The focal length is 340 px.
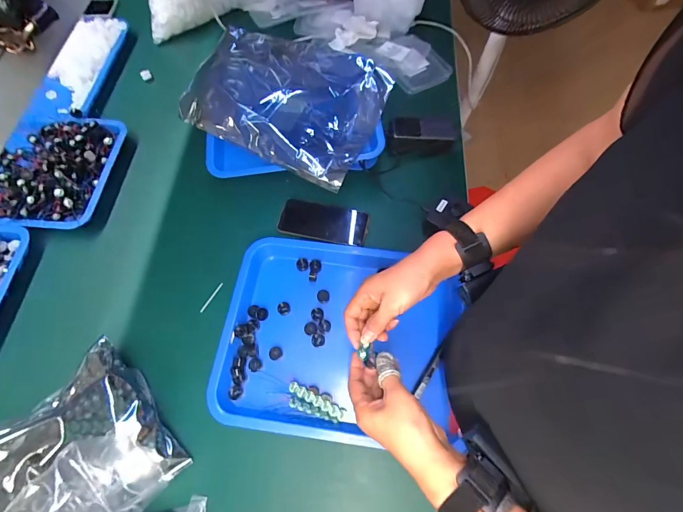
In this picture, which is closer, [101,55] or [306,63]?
[306,63]

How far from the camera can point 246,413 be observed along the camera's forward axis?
496 millimetres

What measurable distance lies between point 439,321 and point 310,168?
33.8 cm

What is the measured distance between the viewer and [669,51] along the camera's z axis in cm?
23.6

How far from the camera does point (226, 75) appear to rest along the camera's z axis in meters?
0.652

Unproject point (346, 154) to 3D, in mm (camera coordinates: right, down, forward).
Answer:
(9, -185, 622)

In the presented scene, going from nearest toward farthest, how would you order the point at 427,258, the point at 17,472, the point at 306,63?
the point at 427,258 < the point at 17,472 < the point at 306,63

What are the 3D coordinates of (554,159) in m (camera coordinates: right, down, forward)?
(0.231, -0.104, 0.371)

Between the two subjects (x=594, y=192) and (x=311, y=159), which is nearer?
(x=594, y=192)

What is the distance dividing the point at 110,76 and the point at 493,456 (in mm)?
913

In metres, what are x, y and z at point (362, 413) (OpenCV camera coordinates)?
(0.022, 0.165, 0.356)

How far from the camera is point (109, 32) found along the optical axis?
0.743m

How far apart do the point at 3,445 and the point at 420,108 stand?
0.890m

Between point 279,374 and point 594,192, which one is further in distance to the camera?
point 279,374

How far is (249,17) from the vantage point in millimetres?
787

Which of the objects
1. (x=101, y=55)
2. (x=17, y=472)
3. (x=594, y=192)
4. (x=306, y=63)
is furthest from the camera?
(x=101, y=55)

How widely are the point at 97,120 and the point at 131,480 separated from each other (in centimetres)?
65.9

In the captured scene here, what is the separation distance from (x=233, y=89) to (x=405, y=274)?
1.699 ft

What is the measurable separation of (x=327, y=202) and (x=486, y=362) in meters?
0.430

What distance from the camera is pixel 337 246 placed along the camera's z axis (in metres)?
0.595

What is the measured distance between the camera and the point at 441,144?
66.1 centimetres

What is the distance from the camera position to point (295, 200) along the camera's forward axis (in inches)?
25.71

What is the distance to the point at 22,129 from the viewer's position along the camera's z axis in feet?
2.253
